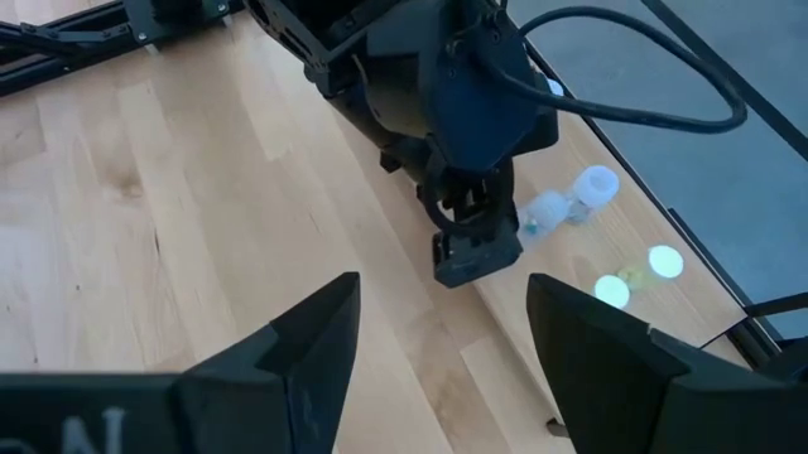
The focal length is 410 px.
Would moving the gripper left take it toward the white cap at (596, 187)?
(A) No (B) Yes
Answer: A
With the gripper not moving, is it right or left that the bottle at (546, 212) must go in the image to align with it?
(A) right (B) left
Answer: B
